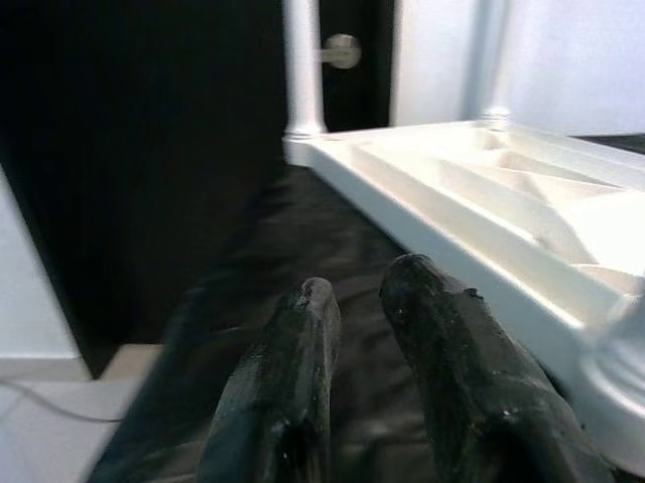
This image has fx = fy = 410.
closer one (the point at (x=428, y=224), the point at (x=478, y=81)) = The point at (x=428, y=224).
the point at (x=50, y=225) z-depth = 907 mm.
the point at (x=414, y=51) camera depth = 729 mm.
